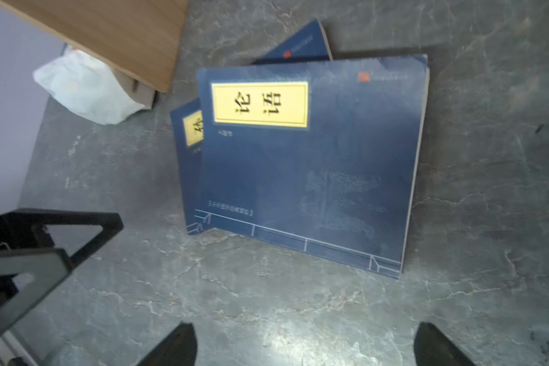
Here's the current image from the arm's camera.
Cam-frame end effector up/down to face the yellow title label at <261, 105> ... Up.
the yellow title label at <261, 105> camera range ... 21.2 centimeters.
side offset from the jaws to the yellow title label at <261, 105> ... 3.2 centimeters to the left.
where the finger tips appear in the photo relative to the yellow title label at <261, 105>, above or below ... Below.
